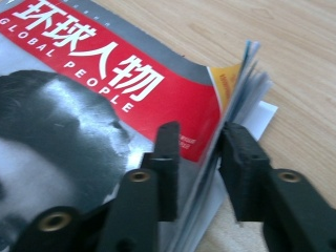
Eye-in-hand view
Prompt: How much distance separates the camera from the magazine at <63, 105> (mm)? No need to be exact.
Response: approximately 136 mm

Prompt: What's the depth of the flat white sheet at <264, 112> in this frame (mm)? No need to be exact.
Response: approximately 143 mm

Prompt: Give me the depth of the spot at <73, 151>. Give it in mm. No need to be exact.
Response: approximately 125 mm

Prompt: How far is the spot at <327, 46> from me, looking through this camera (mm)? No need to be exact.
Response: approximately 177 mm

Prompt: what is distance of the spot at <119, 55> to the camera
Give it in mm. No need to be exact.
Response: approximately 156 mm

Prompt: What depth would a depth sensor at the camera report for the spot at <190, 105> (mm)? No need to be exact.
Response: approximately 140 mm

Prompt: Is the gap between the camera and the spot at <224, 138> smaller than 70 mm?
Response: no

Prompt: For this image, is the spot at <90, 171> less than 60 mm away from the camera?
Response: no

